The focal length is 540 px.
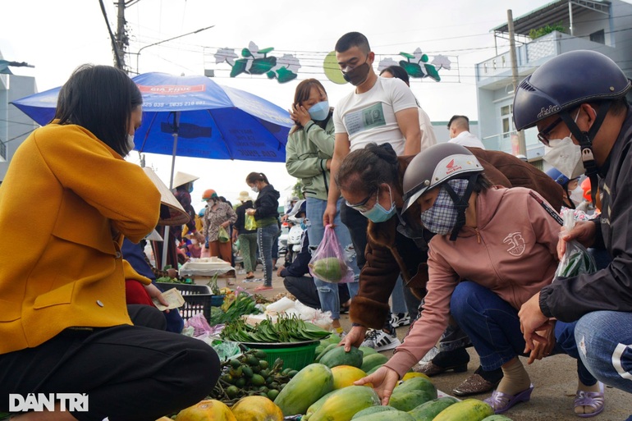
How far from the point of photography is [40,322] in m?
1.91

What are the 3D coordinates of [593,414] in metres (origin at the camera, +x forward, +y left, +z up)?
(2.70, -1.40, -1.02)

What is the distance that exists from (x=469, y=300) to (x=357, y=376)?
0.75m

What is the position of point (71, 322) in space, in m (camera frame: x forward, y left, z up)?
(1.94, 0.88, -0.40)

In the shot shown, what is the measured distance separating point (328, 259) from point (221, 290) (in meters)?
3.08

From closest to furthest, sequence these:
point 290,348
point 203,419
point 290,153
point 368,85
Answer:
point 203,419, point 290,348, point 368,85, point 290,153

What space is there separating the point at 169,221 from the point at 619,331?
5028 mm

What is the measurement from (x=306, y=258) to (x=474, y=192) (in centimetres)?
356

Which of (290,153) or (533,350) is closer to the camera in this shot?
(533,350)

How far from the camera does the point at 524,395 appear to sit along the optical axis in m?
2.94

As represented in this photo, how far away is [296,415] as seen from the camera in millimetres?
2701

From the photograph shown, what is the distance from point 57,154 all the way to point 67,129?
0.11 meters

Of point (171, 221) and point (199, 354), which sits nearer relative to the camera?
point (199, 354)

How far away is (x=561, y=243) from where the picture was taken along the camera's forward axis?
2.35m

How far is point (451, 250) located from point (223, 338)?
1745 millimetres

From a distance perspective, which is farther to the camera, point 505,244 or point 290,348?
point 290,348

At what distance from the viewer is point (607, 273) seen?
1892 millimetres

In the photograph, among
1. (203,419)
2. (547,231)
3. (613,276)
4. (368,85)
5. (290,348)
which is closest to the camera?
(613,276)

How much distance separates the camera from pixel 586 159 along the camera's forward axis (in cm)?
208

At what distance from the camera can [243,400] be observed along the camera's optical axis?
2582 millimetres

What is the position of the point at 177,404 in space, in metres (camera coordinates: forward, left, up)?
(2.14, 0.55, -0.78)

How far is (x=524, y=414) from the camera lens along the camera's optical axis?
9.22 feet

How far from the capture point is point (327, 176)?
5230 millimetres
